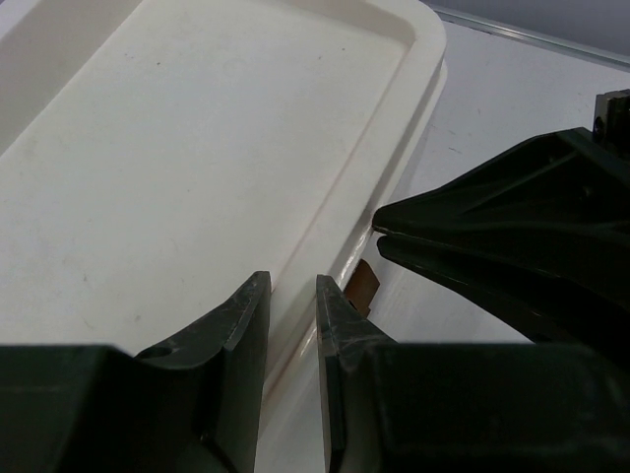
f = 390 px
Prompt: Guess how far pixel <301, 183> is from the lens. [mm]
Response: approx. 179 mm

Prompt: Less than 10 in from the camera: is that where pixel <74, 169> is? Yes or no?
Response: yes

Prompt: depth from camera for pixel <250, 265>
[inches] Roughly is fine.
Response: approx. 7 in

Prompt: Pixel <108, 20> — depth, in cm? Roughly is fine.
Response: approx. 22 cm

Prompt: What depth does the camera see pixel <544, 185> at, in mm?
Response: approx. 141 mm

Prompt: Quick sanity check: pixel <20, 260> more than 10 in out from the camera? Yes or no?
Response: no

